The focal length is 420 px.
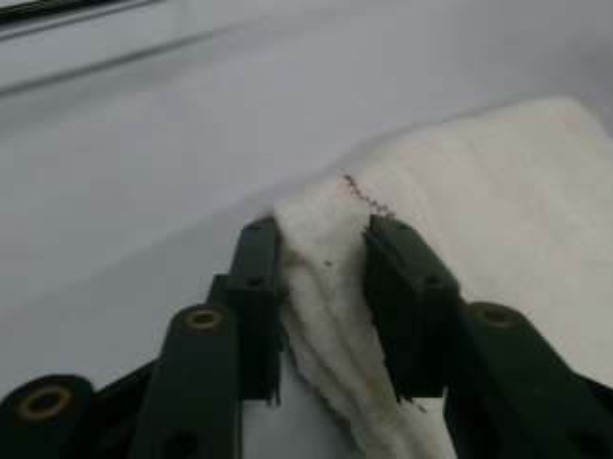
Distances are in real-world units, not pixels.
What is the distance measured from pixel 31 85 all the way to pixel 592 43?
0.860 ft

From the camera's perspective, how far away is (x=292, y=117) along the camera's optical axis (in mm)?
142

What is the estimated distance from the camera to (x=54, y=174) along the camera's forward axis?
10.7 centimetres

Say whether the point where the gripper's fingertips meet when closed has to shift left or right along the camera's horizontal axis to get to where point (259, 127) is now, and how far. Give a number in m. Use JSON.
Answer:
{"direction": "left", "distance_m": 0.018}

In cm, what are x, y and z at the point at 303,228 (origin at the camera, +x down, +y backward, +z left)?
(0.0, -9.2, 0.1)

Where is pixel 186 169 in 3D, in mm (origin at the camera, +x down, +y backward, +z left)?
(-18, -120, 35)

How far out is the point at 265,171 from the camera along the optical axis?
0.422ft

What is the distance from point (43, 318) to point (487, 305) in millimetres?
93

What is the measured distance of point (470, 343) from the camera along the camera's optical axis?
0.203 feet

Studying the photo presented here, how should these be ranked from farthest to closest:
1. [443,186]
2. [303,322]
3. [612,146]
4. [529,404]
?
[612,146]
[443,186]
[303,322]
[529,404]

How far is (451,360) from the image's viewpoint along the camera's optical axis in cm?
6.9

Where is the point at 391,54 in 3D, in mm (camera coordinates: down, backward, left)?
(-72, -173, -35)

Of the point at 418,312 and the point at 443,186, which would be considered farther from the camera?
the point at 443,186

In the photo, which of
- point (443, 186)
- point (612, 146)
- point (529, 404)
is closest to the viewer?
point (529, 404)

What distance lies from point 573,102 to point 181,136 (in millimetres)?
143

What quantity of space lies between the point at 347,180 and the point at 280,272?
1.17 inches

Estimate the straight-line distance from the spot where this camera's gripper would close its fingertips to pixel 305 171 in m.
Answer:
0.03

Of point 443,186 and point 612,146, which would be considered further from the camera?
point 612,146

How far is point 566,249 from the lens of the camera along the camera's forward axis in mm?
114

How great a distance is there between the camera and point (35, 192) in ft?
0.34

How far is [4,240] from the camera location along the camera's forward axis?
97 millimetres

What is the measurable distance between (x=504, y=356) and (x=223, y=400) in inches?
1.50

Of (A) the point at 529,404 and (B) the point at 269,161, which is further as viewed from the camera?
(B) the point at 269,161

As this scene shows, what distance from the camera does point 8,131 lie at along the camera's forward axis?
0.11 m

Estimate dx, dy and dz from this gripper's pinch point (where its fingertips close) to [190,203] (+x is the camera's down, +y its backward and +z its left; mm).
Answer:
(-15, -2, 36)

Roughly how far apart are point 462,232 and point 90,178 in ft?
0.33

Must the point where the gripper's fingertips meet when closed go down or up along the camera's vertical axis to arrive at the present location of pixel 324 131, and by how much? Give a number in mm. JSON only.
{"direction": "up", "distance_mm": 41}
